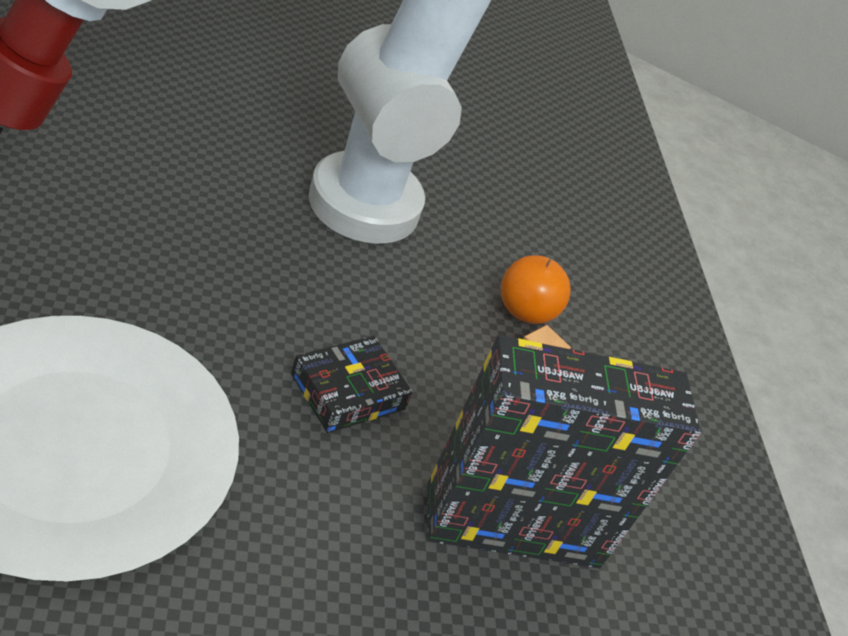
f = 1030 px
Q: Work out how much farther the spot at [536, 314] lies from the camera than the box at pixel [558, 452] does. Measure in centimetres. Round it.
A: Approx. 28cm.
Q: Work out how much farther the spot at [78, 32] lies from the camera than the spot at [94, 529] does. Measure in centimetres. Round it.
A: Approx. 46cm.
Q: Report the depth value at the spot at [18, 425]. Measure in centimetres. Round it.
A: Approx. 84cm.
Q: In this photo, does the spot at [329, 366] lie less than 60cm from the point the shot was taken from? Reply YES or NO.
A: NO.
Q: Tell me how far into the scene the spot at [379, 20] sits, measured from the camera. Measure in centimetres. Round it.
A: Approx. 147cm.
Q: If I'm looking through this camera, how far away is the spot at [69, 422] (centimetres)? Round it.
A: Approx. 85cm.
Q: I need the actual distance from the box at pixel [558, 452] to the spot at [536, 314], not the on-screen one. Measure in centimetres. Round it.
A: Approx. 30cm.
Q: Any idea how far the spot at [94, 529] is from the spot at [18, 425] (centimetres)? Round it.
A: Approx. 12cm.
